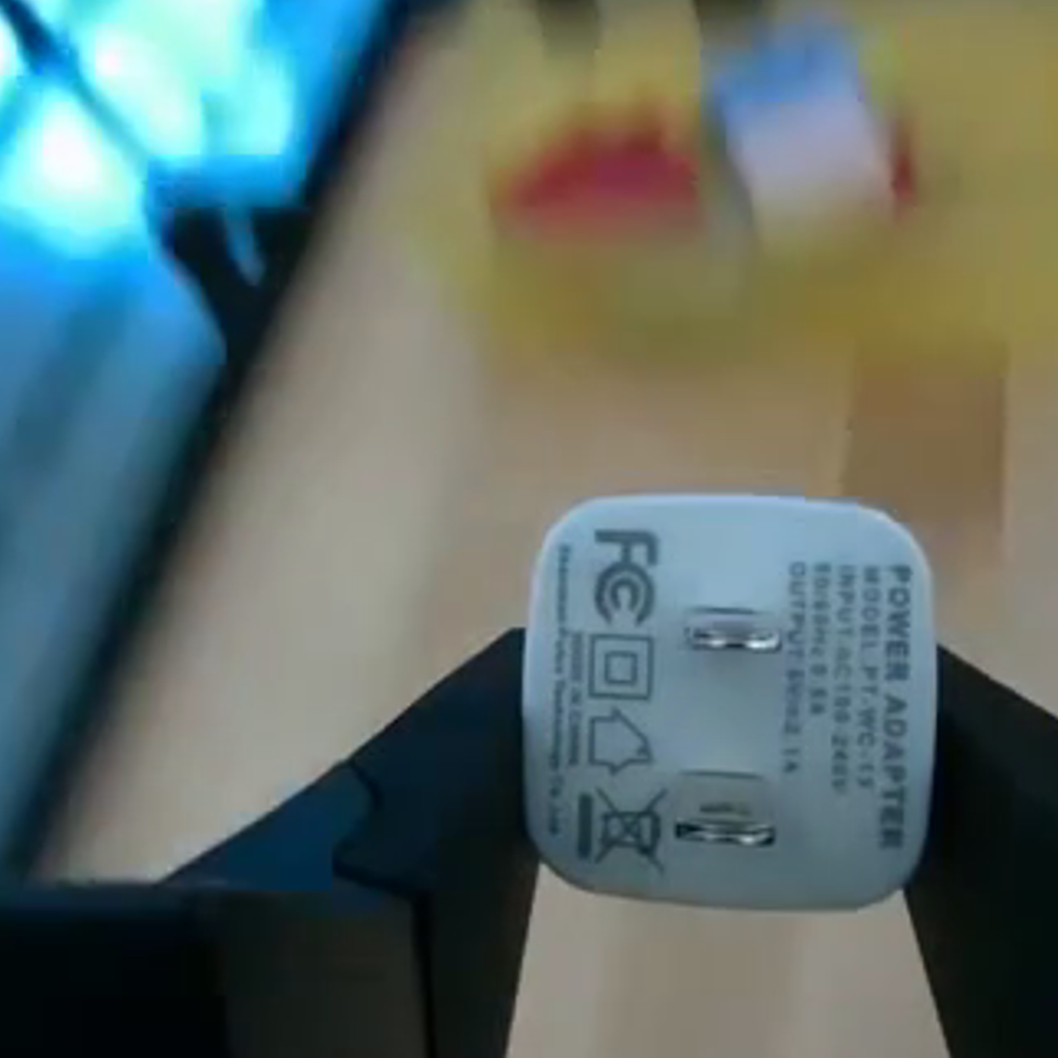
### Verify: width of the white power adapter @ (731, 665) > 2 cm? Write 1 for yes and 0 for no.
1

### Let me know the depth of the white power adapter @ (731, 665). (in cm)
8.0 cm

